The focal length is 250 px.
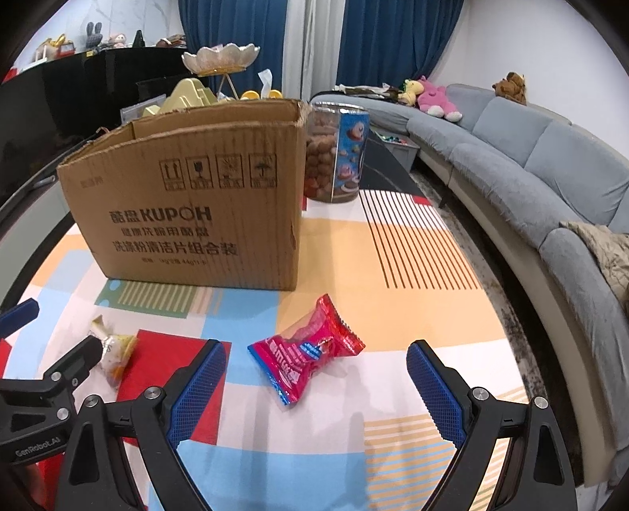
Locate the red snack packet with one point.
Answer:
(307, 350)

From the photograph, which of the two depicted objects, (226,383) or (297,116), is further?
(297,116)

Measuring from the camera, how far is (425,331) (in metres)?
0.202

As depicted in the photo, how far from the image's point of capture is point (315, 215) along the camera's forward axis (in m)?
0.332

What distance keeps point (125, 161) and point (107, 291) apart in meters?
0.167

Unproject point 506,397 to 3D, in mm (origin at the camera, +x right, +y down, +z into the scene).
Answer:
(175, 125, 144)

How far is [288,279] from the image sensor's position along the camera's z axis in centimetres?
21.6

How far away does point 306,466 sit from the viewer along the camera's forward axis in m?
0.115

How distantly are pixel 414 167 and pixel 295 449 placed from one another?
1.844 metres

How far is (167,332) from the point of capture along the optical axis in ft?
0.598

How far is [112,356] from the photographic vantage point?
13.4 centimetres

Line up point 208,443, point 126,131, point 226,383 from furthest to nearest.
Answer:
point 126,131 > point 226,383 > point 208,443

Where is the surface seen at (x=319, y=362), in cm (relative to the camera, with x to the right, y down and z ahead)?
(0.4, 7.3, 15.7)

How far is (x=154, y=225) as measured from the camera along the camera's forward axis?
0.554 feet

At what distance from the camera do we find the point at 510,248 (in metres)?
0.686

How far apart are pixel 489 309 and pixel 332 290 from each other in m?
0.184

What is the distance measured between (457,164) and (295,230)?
1.137 m

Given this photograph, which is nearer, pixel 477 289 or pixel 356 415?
pixel 356 415
